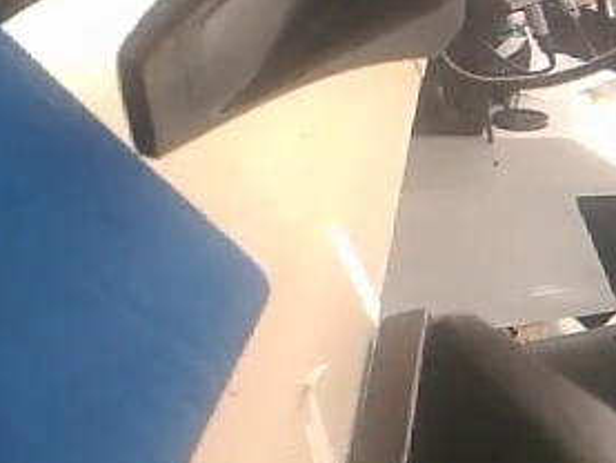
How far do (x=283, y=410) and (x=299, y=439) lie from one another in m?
0.013

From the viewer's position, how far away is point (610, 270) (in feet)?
4.259

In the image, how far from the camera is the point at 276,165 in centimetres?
46.9

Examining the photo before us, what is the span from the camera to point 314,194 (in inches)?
19.68

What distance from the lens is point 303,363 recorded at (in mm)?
432

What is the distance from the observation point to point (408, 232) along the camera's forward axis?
4.387 feet

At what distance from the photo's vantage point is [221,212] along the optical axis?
1.328ft

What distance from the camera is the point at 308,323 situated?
0.449 m

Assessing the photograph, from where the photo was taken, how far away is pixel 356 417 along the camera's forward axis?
1.525 ft

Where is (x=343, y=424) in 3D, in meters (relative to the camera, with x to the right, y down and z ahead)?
(0.013, 0.076, 0.451)

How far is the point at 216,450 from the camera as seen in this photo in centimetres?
35.2

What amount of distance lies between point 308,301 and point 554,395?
0.353 meters

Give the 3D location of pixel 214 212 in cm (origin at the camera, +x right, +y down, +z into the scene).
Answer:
(-3.4, -0.7, 39.9)

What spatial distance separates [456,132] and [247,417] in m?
0.969

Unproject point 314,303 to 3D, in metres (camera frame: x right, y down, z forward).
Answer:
(0.002, 0.030, 0.462)
